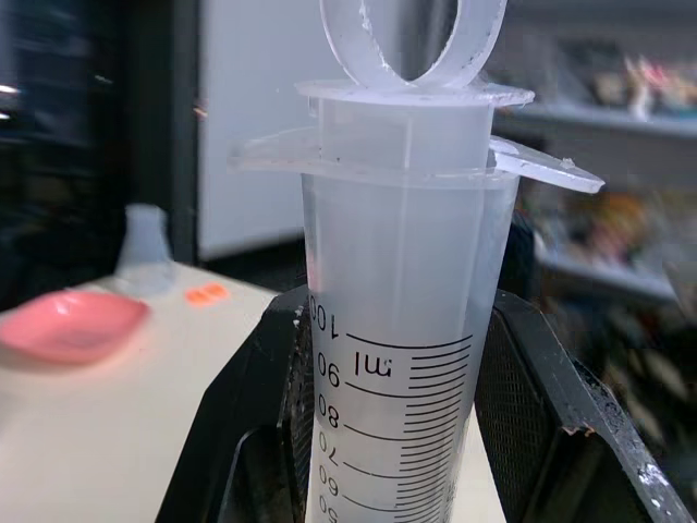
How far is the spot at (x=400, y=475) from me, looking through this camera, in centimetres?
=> Approximately 8.2 cm.
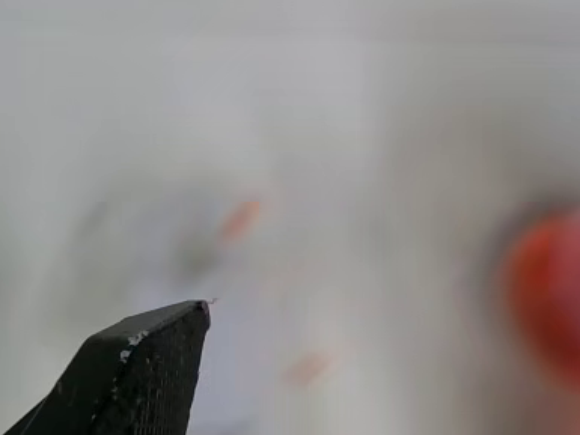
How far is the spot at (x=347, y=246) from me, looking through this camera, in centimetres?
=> Approximately 19.1 cm.
